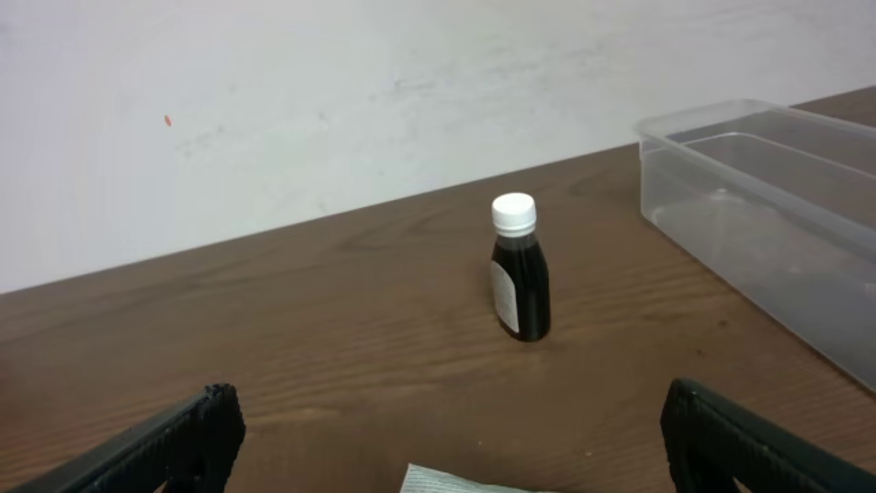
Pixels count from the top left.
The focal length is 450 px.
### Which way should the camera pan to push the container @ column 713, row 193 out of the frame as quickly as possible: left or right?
left

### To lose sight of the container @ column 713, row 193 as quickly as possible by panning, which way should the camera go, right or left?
left

